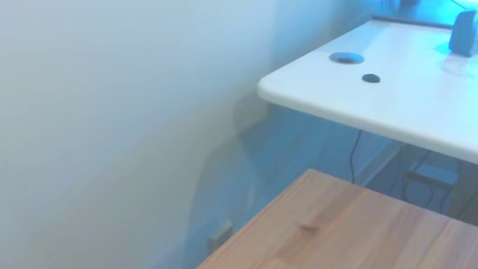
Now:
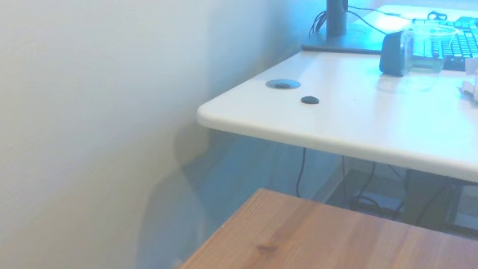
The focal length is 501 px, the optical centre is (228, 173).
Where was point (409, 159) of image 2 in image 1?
[462, 150]
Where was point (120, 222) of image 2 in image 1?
[179, 183]
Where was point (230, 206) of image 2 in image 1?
[283, 171]
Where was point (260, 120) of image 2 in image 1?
[318, 98]
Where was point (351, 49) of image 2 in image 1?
[423, 22]
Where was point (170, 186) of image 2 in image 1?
[227, 150]
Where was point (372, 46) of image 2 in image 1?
[445, 19]
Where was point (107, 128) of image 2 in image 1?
[173, 97]
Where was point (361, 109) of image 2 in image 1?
[422, 92]
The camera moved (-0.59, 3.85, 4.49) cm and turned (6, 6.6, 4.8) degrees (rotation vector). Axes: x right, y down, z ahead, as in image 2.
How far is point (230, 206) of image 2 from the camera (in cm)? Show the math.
In image 1: (283, 171)
Lens distortion: small
Corrected for the turn = (283, 171) rotated by (-6, -6.6, -4.8) degrees = (227, 221)
Shift in y = 221 − 206 = 15 px
Pixels from centre = 221 − 173 = 48 px
Depth = (focal length × move down − pixels from centre × move ahead) / shift = (501 × 3.85 − 48 × 4.49) / 15 = (1928.85 − 215.52) / 15 = 1713.33 / 15 = 114.2 cm
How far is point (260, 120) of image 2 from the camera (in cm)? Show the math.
In image 1: (318, 98)
Lens distortion: small
Corrected for the turn = (318, 98) rotated by (-6, -6.6, -4.8) degrees = (255, 147)
Shift in y = 147 − 120 = 27 px
Pixels from centre = 147 − 173 = -26 px
Depth = (focal length × move down − pixels from centre × move ahead) / shift = (501 × 3.85 − (-26) × 4.49) / 27 = (1928.85 − (-116.74)) / 27 = 2045.59 / 27 = 75.8 cm
